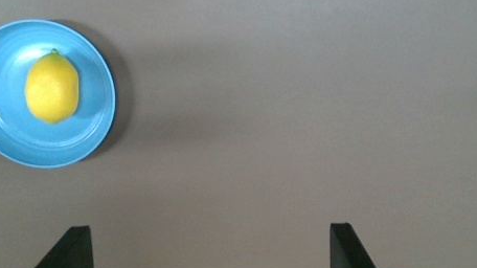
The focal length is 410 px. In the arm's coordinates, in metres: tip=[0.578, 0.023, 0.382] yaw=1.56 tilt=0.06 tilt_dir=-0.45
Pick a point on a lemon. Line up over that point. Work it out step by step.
Lemon: pixel (51, 88)
Spot straight below the gripper: (235, 76)
Offset right in the picture ≈ -0.220 m
Offset up in the picture ≈ -0.002 m
Picture right, in the arm's axes = (cos(yaw), sin(yaw)) = (cos(1.56), sin(1.56)) = (0.011, 1.000)
Picture up, in the arm's axes = (-sin(yaw), cos(yaw)) = (-1.000, 0.011)
Move = offset right * picture right + offset up * picture up = -0.220 * (0.011, 1.000) + (-0.002) * (-1.000, 0.011) = (0.000, -0.220) m
New position = tip + move = (0.578, 0.023) + (0.000, -0.220) = (0.578, -0.197) m
Distance to move = sqrt(0.000^2 + (-0.220)^2) = 0.220 m
Already lined up (within 0.02 m)? 0.220 >= 0.02, so no
